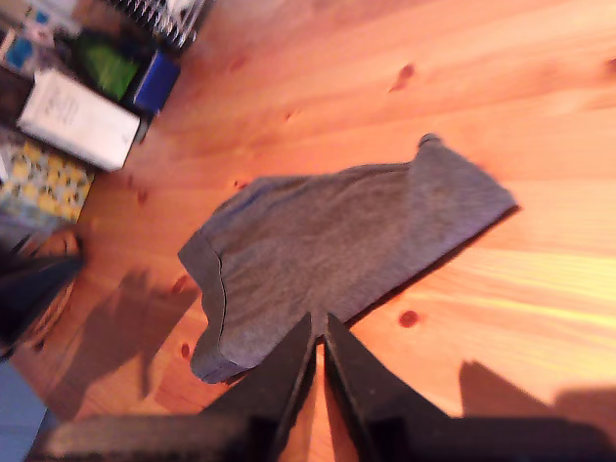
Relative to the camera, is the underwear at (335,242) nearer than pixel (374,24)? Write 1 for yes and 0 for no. 1
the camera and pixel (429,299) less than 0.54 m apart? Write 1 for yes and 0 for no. 1
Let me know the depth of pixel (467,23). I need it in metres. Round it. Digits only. 0.37
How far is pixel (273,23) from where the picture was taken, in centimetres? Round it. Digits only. 61
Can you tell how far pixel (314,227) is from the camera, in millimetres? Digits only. 379
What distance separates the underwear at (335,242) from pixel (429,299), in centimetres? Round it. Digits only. 9
